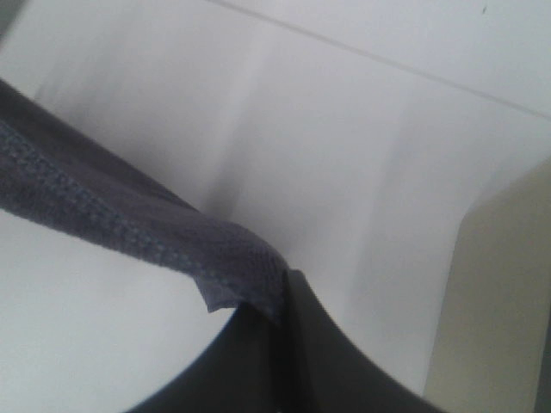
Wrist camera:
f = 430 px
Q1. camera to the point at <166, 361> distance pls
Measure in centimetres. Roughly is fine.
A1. 40 cm

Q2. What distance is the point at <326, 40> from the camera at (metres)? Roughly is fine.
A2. 0.47 m

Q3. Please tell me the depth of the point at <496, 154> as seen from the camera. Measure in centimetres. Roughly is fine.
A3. 43 cm

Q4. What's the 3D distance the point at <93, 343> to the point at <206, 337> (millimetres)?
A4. 105 mm

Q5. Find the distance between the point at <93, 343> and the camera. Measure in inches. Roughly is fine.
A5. 16 in

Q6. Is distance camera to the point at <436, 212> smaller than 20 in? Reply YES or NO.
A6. YES

